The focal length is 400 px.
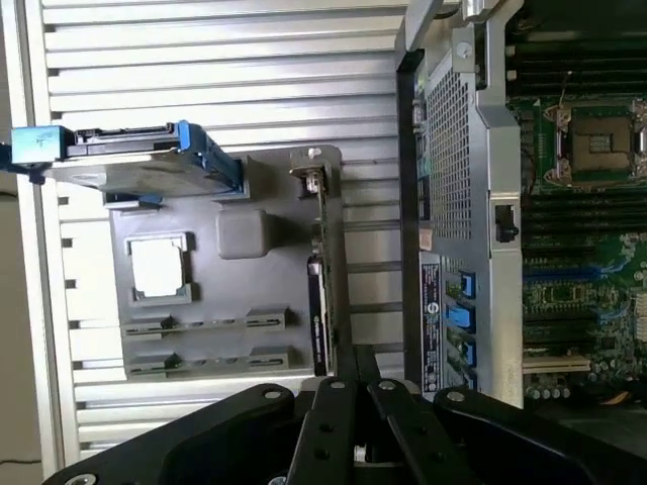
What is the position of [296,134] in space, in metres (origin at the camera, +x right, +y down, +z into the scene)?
(-0.025, -0.107, 0.377)

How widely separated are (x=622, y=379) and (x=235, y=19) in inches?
19.49

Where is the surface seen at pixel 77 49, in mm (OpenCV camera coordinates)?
(-235, -190, 377)

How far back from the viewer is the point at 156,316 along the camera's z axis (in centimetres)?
37.1

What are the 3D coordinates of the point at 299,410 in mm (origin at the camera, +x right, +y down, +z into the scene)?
(-6, 43, 104)

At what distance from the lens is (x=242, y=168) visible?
0.334 meters

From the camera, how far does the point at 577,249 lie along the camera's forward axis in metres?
0.360

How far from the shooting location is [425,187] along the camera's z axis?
33.5 centimetres

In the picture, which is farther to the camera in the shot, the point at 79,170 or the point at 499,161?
the point at 79,170

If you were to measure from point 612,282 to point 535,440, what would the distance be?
0.357 m

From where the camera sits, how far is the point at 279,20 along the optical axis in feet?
1.236

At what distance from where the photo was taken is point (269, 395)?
102 millimetres

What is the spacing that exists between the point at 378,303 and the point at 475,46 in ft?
0.778

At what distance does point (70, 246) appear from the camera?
0.384 meters

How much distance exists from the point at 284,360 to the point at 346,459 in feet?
0.955

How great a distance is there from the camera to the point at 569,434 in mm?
85

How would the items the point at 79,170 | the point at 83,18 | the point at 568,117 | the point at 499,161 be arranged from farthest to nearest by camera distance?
1. the point at 83,18
2. the point at 568,117
3. the point at 79,170
4. the point at 499,161

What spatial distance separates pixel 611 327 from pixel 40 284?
0.541 m

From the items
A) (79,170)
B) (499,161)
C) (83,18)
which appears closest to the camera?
(499,161)

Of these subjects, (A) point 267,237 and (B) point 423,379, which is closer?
(A) point 267,237

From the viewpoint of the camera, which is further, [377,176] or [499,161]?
[377,176]

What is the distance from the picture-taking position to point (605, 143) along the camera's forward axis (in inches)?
14.00

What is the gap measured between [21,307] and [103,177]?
1.325 metres
